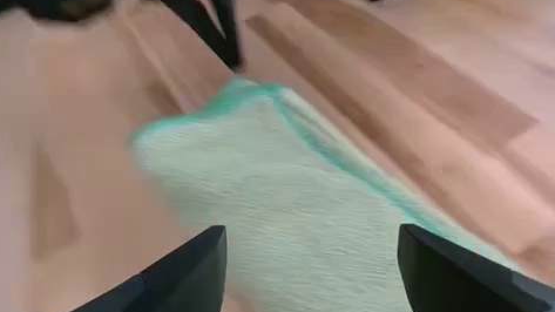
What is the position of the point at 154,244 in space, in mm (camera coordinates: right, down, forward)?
(-70, 51, 214)

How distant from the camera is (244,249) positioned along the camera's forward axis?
203 mm

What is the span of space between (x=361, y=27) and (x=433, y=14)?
0.185ft

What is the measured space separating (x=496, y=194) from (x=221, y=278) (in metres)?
0.167

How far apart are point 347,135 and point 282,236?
7.9 cm

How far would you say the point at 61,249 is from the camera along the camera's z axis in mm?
222

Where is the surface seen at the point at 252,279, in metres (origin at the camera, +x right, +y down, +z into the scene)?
(-0.013, 0.064, 0.191)

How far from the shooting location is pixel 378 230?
197 millimetres

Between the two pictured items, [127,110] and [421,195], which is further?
[127,110]

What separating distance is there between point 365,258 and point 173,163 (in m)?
0.137

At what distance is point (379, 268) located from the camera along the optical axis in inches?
7.26

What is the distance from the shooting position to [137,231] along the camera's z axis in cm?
22.1

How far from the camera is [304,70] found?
11.26 inches

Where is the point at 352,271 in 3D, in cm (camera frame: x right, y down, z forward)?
(3.7, 5.8, 18.5)

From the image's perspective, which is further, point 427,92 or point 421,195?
point 427,92

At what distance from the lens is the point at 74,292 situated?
0.203 metres

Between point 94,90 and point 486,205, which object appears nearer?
point 486,205

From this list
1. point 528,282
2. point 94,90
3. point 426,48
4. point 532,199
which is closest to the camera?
point 528,282

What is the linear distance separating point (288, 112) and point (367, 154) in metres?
0.065

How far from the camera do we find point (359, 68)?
0.278 m

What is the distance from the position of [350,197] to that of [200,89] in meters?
0.148

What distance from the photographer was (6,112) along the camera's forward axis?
317mm

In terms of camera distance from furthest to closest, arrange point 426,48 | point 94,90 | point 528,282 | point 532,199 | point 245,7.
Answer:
point 245,7 → point 94,90 → point 426,48 → point 532,199 → point 528,282
